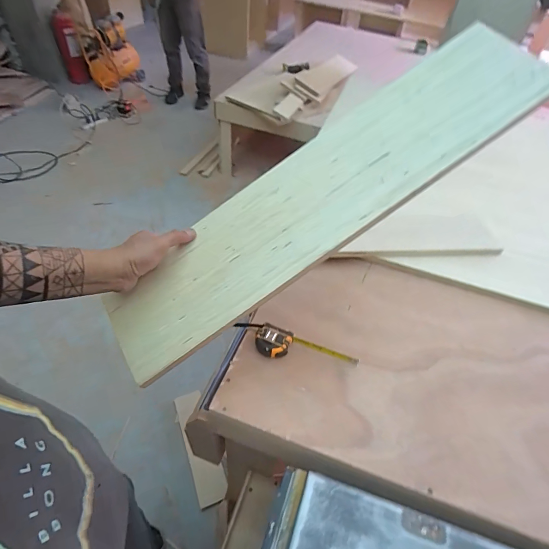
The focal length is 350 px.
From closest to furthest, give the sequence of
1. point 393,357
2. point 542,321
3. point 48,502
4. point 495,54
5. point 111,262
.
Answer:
1. point 48,502
2. point 111,262
3. point 495,54
4. point 393,357
5. point 542,321

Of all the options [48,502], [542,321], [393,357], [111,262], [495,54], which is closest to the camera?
[48,502]

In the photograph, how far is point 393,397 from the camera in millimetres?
636

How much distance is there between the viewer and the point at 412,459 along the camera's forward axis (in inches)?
22.42

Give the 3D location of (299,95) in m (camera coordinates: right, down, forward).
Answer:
(0.151, -1.056, 2.156)

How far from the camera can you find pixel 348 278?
0.807m

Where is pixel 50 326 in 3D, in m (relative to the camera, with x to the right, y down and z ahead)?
(-0.963, 0.224, 1.532)

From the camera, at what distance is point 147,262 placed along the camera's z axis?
0.520 metres

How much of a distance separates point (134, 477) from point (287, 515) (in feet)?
3.204

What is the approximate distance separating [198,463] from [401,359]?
3.045ft

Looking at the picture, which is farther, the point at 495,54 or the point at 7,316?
the point at 7,316

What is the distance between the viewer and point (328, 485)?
0.529 metres

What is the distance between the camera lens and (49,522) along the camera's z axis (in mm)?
269

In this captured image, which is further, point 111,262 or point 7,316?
point 7,316

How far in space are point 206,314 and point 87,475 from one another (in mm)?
241

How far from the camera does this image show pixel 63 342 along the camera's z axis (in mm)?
1511

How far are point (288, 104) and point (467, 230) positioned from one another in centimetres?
148.4

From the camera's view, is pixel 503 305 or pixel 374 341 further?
pixel 503 305

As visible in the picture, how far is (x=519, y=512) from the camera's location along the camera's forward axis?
20.37 inches

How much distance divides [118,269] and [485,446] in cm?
66.0

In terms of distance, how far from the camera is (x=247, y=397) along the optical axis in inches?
24.26

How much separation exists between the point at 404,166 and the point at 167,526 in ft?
4.192

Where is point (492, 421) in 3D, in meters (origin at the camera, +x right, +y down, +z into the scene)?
(0.392, 0.265, 0.620)
